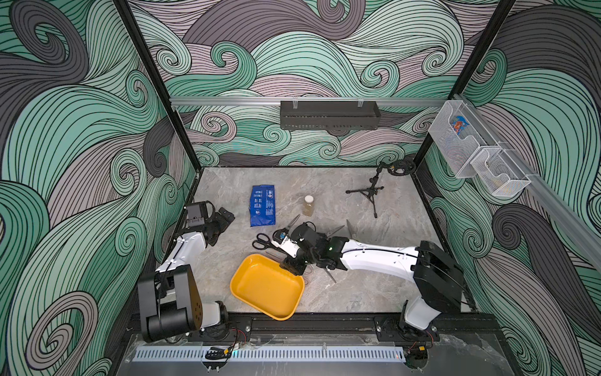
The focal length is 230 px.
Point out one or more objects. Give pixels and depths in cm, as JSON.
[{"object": "black mini tripod stand", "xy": [403, 168], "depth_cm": 84.3}]
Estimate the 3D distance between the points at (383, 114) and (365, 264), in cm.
75.5
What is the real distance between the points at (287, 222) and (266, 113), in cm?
50.4
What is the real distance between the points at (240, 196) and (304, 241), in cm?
57.7
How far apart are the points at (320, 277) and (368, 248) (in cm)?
38.1
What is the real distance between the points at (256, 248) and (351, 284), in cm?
39.5
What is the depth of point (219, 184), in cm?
116.3
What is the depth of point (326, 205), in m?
1.07
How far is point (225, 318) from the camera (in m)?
0.67
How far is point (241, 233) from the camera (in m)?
0.98
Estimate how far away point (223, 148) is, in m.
1.18
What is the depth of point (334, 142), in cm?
116.8
